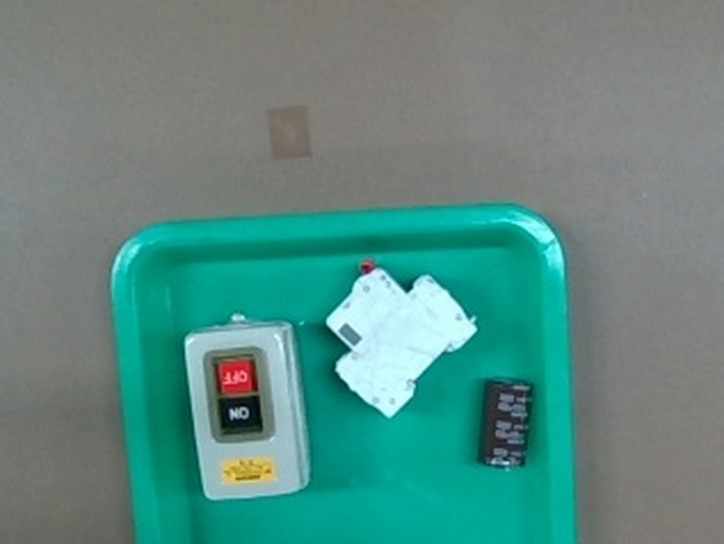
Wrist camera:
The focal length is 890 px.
The depth of the spot at pixel x=220, y=188 is 55.6 cm.
Measured in 3D, the distance from the spot at pixel x=656, y=508 to the spot at pixel x=158, y=225 is 35.0 cm.
From the look of it, the spot at pixel x=620, y=117 is 53.4 cm from the camera.
The distance from the spot at pixel x=620, y=117 to the spot at pixel x=674, y=298 is 11.4 cm.
The actual distance between the spot at pixel x=220, y=188 and the spot at pixel x=3, y=56 is close to 15.0 cm.
The picture puts the spot at pixel x=674, y=298 at a depth of 53.1 cm.
The camera sees the spot at pixel x=3, y=56 at a depth of 56.7 cm.
